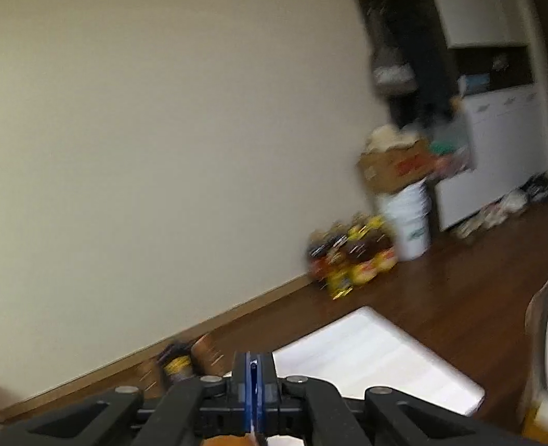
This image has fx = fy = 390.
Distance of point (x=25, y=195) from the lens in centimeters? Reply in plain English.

Close to 166 cm.

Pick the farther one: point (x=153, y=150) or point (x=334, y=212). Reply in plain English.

Probably point (x=334, y=212).

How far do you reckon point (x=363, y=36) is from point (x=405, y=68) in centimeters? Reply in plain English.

Around 33 cm, point to point.

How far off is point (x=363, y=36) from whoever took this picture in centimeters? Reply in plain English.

That's 224 cm.

